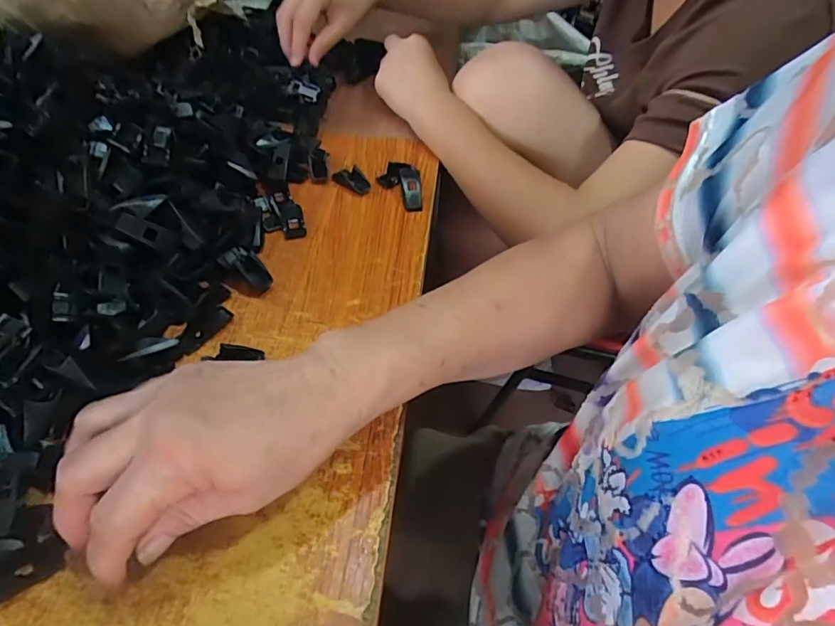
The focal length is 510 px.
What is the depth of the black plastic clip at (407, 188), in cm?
48.5
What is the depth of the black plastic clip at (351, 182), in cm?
48.2
